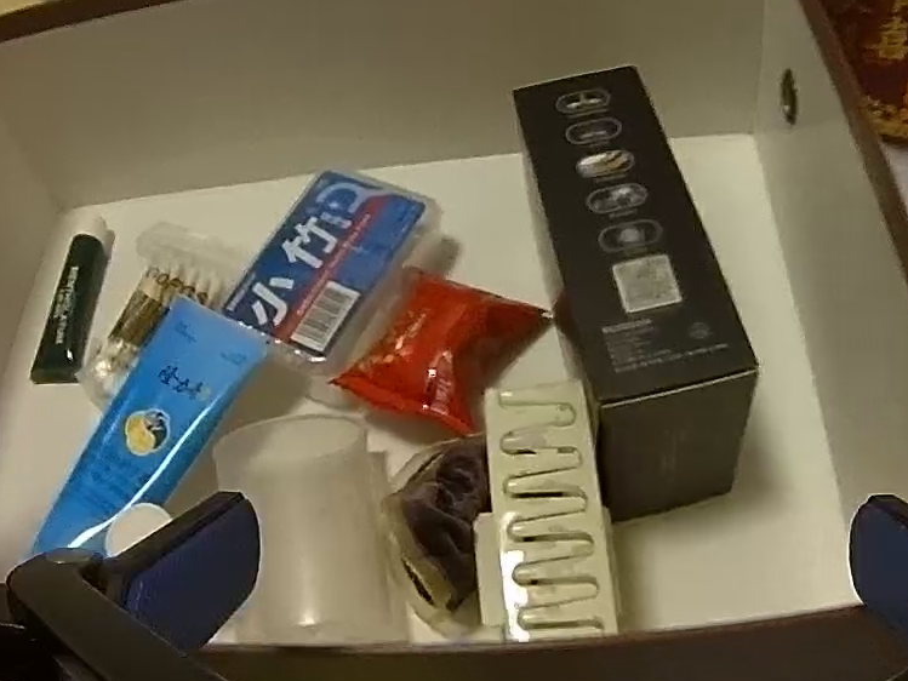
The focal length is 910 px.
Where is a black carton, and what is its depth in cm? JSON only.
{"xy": [662, 352], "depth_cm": 23.6}
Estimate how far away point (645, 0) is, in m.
0.33
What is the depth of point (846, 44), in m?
0.34
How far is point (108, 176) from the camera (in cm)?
38.9
